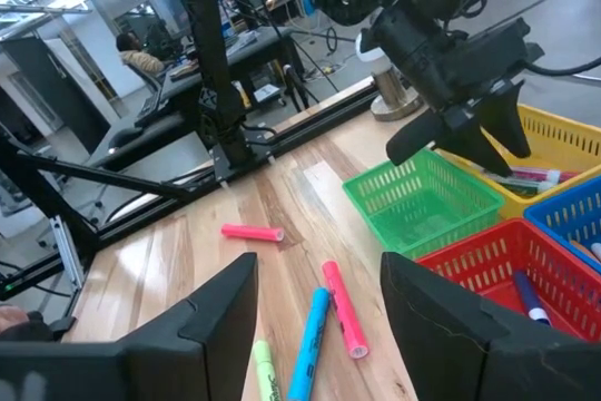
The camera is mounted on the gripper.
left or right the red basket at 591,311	right
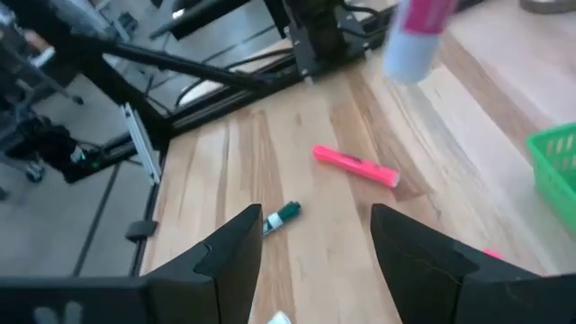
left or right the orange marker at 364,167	right
